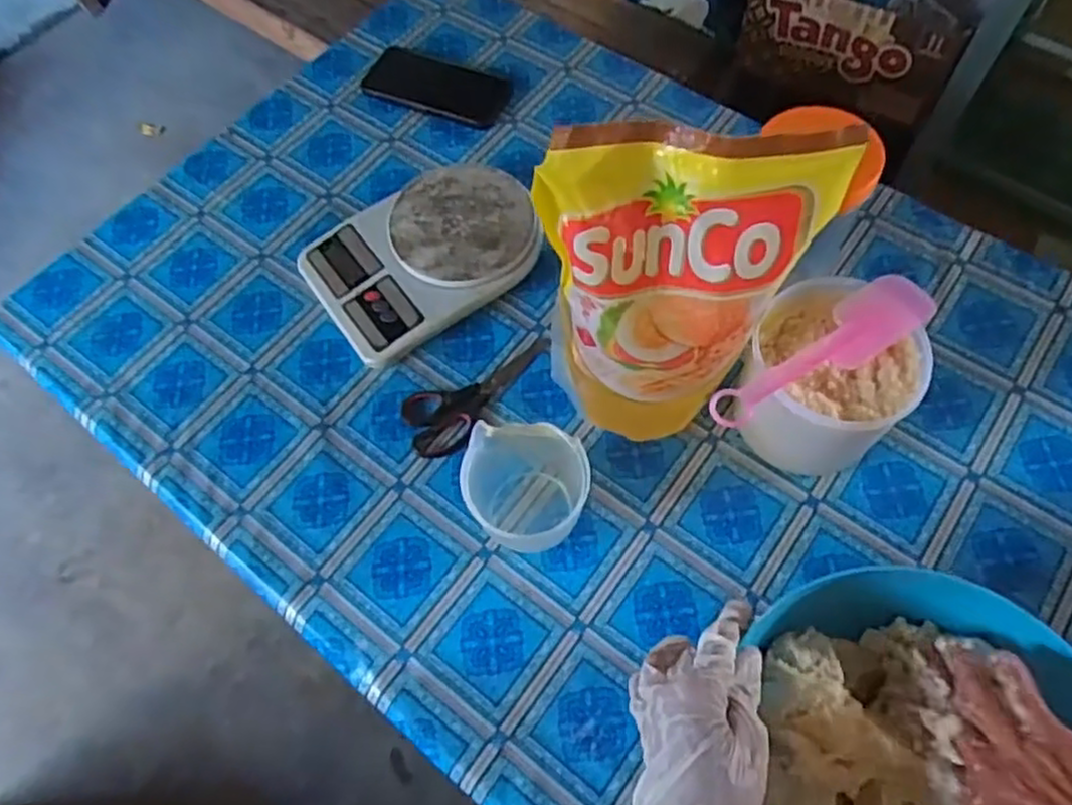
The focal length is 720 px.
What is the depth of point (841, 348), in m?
0.522
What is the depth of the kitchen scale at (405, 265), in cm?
70.6
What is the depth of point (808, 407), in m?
0.524
